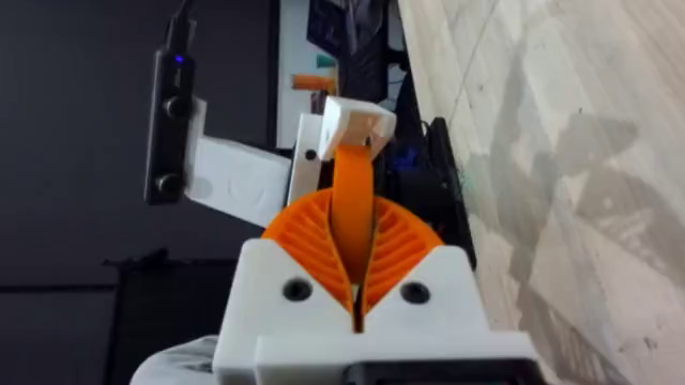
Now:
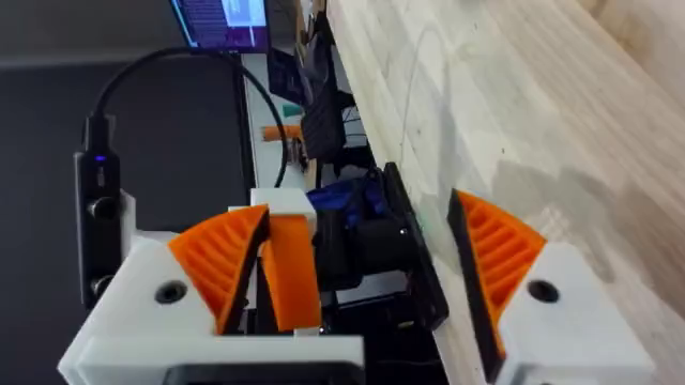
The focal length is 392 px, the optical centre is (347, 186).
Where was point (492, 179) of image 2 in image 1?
[560, 136]
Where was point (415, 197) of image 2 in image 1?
[462, 154]
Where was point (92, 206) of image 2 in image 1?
[167, 103]
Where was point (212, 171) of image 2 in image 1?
[236, 111]
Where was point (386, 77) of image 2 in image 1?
[453, 30]
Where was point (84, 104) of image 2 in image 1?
[120, 22]
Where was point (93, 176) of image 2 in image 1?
[171, 76]
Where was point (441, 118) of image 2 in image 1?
[512, 74]
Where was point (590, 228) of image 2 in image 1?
[665, 189]
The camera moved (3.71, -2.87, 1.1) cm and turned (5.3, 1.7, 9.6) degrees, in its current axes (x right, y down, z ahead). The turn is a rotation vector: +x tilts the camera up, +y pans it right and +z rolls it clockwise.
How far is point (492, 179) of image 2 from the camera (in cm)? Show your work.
Same point in image 1: (560, 136)
Lens distortion: small
With the camera's turn undone = (560, 136) rotated by (-5.3, -1.7, -9.6) degrees = (535, 140)
Disparity in x = 535 - 492 = 43 px
Pixels from centre = 535 - 347 = 188 px
Depth = (focal length × move right - pixels from centre × move ahead) / disparity = (392 × 3.71 - 188 × 1.1) / 43 = (1454.32 - 206.8) / 43 = 1247.52 / 43 = 29.0 cm
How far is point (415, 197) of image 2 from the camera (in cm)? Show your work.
Same point in image 1: (462, 154)
Lens distortion: small
With the camera's turn undone = (462, 154) rotated by (-5.3, -1.7, -9.6) degrees = (445, 173)
Disparity in x = 445 - 415 = 30 px
Pixels from centre = 445 - 347 = 98 px
Depth = (focal length × move right - pixels from centre × move ahead) / disparity = (392 × 3.71 - 98 × 1.1) / 30 = (1454.32 - 107.8) / 30 = 1346.52 / 30 = 44.9 cm
